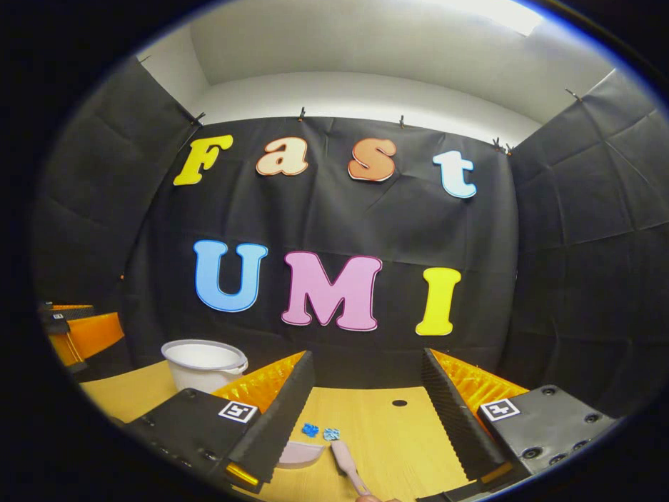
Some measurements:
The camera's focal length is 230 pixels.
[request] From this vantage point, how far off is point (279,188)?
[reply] 792 millimetres, roughly.
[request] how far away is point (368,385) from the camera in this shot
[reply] 701 millimetres from the camera.
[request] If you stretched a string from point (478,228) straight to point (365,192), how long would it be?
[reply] Estimated: 483 millimetres.
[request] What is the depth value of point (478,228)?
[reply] It's 782 millimetres away.
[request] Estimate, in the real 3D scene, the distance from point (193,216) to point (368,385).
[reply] It's about 988 millimetres.
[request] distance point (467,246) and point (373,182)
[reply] approx 458 millimetres
